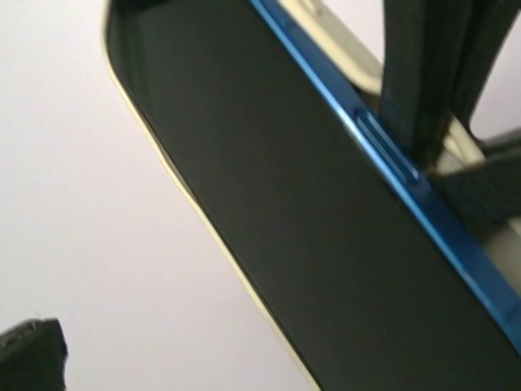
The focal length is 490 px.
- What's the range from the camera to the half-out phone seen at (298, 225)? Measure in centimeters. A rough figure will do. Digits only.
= 12
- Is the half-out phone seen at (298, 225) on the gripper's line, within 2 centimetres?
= yes
